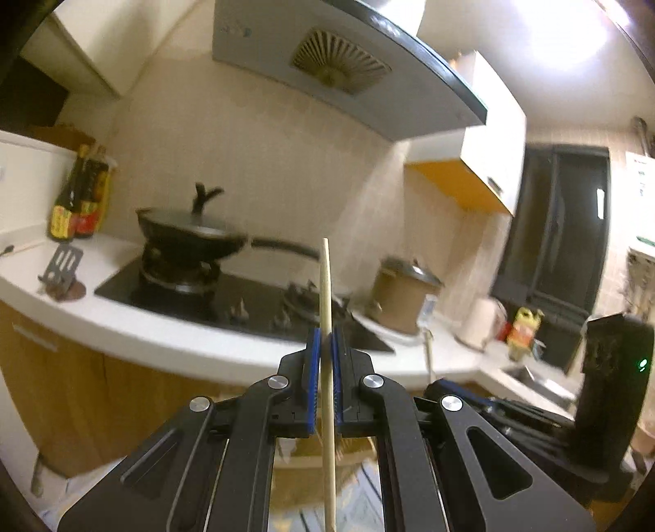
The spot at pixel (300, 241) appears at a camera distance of 39 inches.
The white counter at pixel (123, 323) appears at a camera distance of 12 inches.
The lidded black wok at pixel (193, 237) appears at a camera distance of 19 inches.
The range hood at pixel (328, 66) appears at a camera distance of 24 inches.
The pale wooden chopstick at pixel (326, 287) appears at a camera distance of 6 inches.
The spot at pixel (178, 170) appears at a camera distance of 29 inches.
